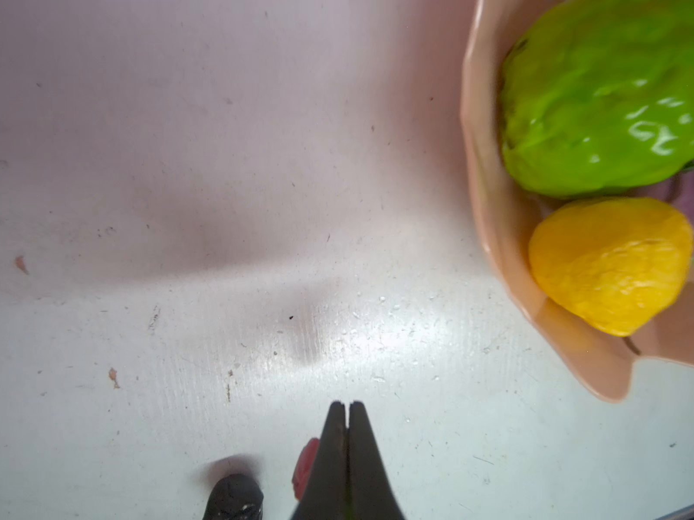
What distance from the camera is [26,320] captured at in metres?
0.134

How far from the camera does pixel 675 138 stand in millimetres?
103

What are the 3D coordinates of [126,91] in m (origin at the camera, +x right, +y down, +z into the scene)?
(-0.097, -0.069, 0.125)

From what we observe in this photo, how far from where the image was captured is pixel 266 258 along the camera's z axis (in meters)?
0.153

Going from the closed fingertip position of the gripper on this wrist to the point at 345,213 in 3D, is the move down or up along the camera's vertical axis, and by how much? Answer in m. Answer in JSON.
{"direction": "up", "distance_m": 0.073}

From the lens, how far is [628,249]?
0.356 ft

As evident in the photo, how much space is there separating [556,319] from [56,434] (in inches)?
9.95

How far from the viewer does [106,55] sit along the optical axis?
0.398ft

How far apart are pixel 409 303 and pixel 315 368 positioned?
0.066 m

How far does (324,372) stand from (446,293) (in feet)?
0.285

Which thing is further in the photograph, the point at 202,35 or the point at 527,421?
the point at 527,421

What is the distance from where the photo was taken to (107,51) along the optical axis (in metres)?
0.121

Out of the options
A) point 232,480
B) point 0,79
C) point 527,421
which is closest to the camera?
point 0,79

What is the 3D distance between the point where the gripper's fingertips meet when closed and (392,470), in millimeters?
138

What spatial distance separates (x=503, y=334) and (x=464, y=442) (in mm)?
78

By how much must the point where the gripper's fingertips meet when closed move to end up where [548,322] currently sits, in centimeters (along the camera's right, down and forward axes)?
(9.2, -2.4, 3.7)

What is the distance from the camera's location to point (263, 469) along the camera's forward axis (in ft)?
0.582

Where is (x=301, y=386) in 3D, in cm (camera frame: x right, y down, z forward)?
(-2.7, 7.0, 17.2)

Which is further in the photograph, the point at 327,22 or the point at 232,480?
the point at 232,480

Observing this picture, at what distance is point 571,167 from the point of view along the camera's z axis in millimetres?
118

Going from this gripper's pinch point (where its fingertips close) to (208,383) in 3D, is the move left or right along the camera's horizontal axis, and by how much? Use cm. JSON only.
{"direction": "left", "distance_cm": 7.4}

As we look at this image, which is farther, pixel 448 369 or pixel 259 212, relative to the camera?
pixel 448 369

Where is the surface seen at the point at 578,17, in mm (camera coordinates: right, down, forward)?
(88, -86, 110)

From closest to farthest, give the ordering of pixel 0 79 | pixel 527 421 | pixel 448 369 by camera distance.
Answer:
pixel 0 79 < pixel 448 369 < pixel 527 421

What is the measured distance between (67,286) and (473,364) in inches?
9.09

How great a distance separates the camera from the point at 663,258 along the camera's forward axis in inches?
4.21

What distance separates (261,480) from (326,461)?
0.144 m
